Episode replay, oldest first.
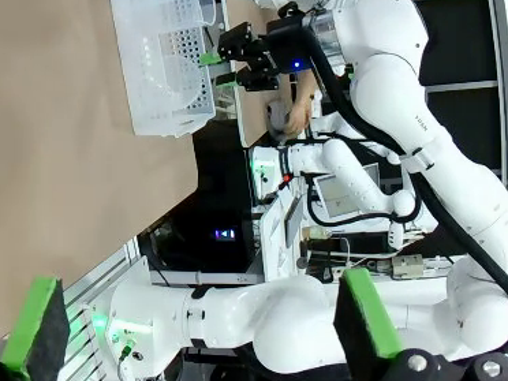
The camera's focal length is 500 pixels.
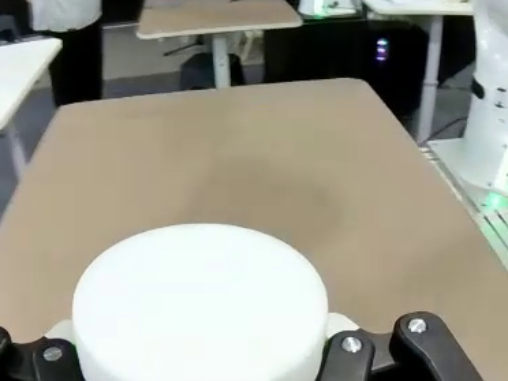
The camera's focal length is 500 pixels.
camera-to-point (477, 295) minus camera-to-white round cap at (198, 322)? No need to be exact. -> 0.4 m.
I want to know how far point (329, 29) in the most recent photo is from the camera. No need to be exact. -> 1.8 m.
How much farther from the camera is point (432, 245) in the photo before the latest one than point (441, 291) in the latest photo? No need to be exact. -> 4.4 m.
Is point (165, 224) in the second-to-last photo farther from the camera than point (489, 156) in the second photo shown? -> Yep.
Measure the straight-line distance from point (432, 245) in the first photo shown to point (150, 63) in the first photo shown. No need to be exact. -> 4.7 m.
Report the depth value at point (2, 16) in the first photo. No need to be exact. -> 0.5 m.
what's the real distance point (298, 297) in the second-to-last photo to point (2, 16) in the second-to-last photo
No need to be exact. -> 0.6 m.
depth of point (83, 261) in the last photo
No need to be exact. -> 0.5 m.
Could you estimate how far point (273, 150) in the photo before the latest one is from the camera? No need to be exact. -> 2.0 m.
